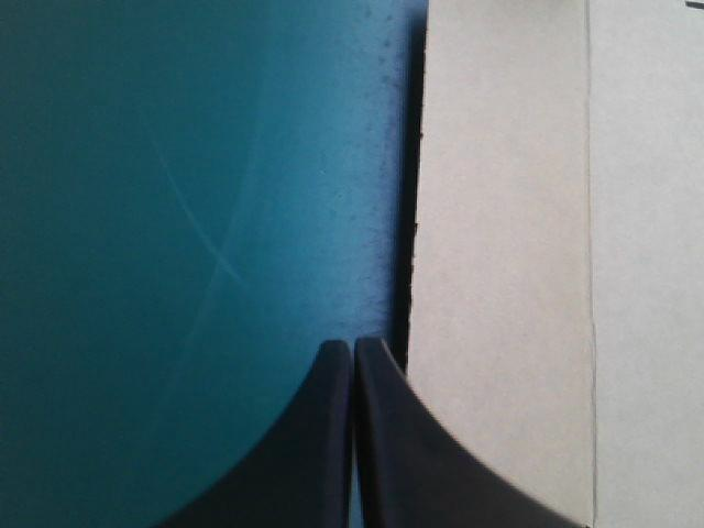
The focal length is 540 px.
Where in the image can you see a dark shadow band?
[413,187]

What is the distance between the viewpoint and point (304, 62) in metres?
0.273

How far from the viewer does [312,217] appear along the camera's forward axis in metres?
0.261

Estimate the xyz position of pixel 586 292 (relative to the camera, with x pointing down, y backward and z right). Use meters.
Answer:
(0.027, -0.270, 0.118)

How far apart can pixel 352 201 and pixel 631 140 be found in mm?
151

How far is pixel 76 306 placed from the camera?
243 mm

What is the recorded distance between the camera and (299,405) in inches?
3.47

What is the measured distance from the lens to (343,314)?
10.04 inches

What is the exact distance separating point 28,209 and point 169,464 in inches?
5.12

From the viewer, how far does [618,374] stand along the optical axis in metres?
0.265

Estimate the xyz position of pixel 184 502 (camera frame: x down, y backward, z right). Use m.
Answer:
(0.114, -0.235, -0.070)

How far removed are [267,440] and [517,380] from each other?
0.207m

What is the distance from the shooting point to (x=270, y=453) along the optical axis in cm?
7.5

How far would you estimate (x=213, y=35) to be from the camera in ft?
0.888

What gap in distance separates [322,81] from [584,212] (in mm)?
147
